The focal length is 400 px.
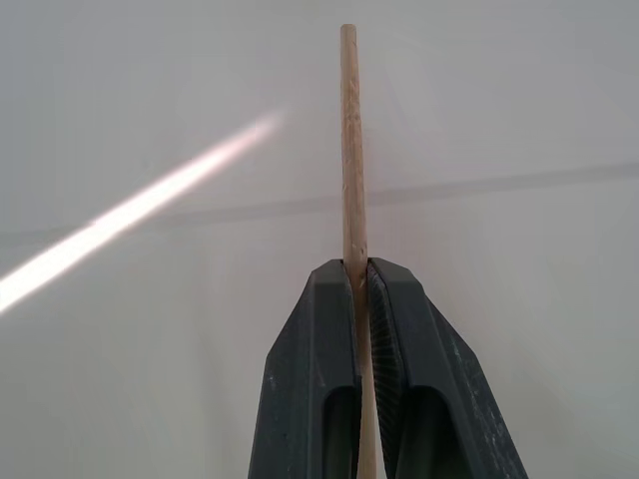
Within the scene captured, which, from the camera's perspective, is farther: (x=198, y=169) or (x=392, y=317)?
(x=198, y=169)

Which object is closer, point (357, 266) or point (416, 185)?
point (357, 266)

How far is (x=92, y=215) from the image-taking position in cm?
18.1

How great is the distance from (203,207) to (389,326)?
0.130 metres

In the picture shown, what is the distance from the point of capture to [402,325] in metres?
0.069

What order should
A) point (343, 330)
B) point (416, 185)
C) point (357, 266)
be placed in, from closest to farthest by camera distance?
point (343, 330) → point (357, 266) → point (416, 185)

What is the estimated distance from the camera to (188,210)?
0.586 feet

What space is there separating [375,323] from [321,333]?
0.058 feet

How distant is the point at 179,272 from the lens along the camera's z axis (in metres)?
0.165

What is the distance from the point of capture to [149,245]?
0.565 feet

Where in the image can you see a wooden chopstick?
(348, 150)

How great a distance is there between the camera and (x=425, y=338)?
67 mm

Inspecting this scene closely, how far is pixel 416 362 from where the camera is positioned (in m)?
0.063

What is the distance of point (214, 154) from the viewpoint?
191 millimetres

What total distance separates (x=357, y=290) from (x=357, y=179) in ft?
0.098

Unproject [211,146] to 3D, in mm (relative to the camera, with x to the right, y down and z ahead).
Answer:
(-52, -47, 193)

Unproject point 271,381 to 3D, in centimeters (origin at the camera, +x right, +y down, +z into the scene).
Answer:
(-0.8, 2.3, 6.4)
